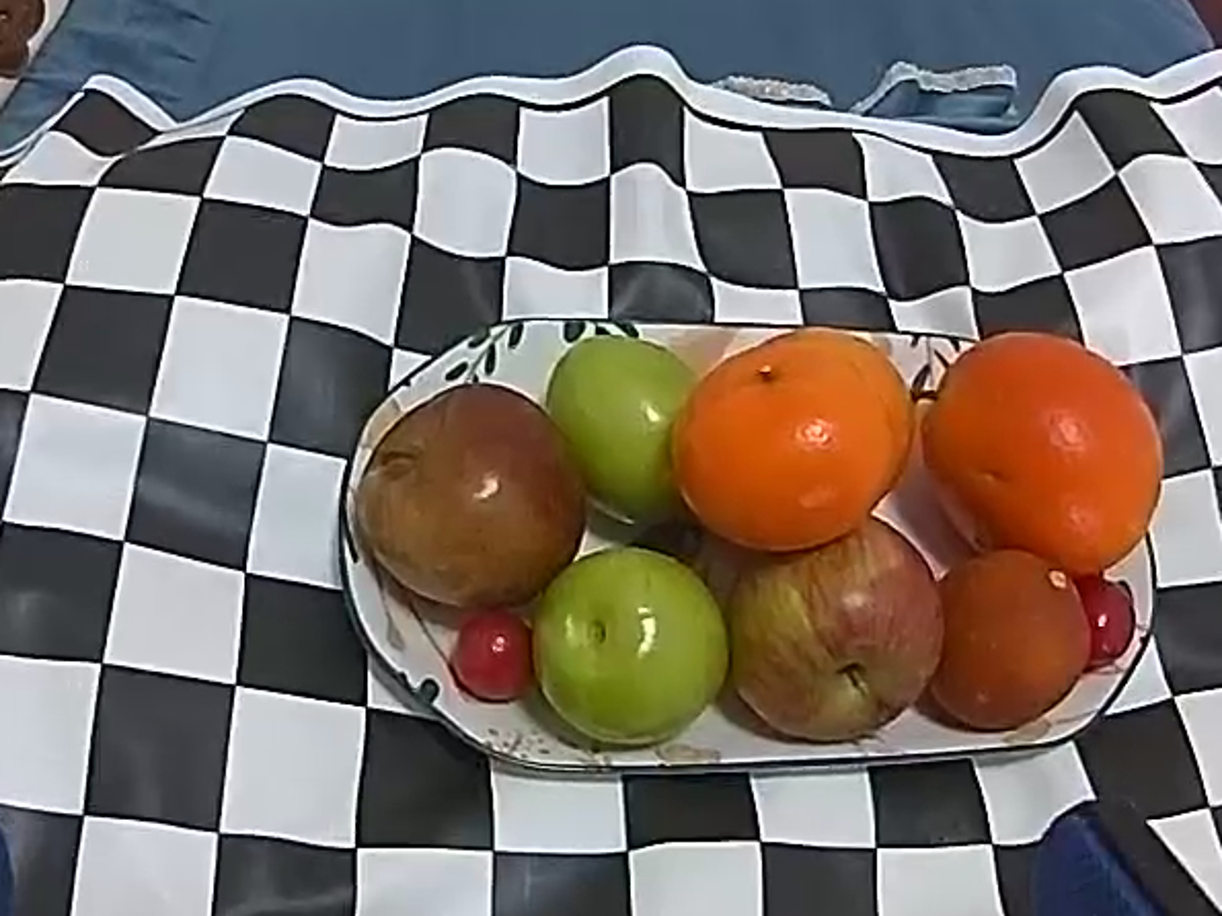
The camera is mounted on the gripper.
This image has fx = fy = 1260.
If a zoomed-in crop is centered on the green apple seen at (627,643) and I want it on the streaked red apple seen at (832,629) instead, which way do I slide the crop, right or left? right
Scanning this photo from bottom to top, which of the small brownish-red fruit seen at (1013,639) or the dark red apple seen at (473,495) do you reach last? the dark red apple
For someone behind the camera facing the same way, is the streaked red apple seen at (832,629) on their right-hand side? yes
Which image direction, right or left, takes a centred tool away from the small brownish-red fruit seen at (1013,639)? left
